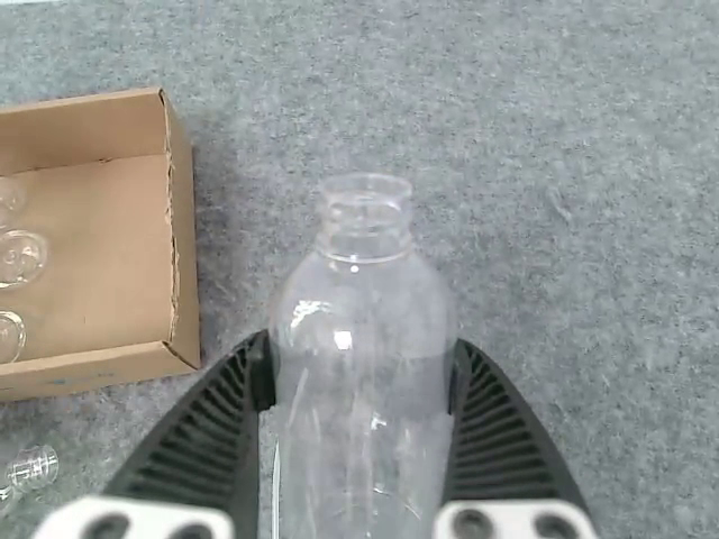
| the upright bottle at pixel [360, 372] camera range | 124 millimeters. |
| the spot at pixel [602, 93] camera range | 336 millimeters. |
| the spot at pixel [501, 288] camera range | 285 millimeters. |
| the spot at pixel [618, 352] camera range | 268 millimeters. |
| the spot at pixel [240, 101] camera range | 347 millimeters. |
| the spot at pixel [653, 292] camera range | 279 millimeters. |
